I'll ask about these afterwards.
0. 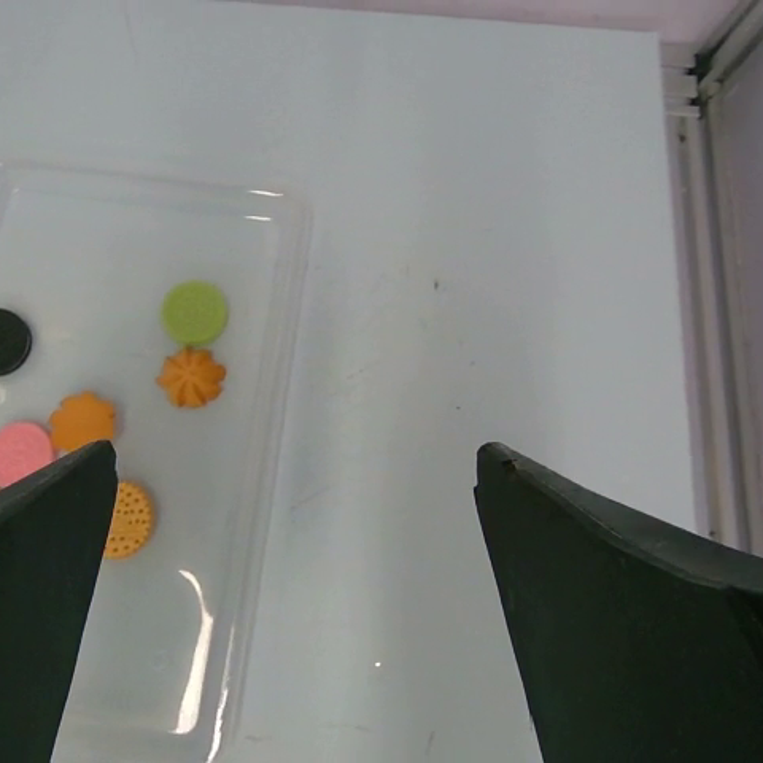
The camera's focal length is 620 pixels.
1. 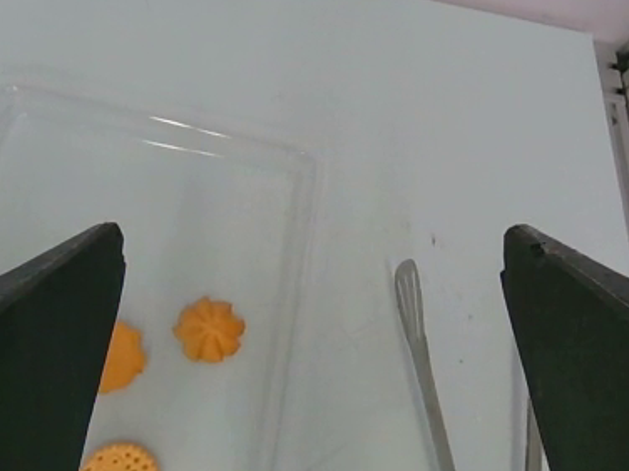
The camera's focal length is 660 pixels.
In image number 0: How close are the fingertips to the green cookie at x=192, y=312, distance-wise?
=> 29.0 centimetres
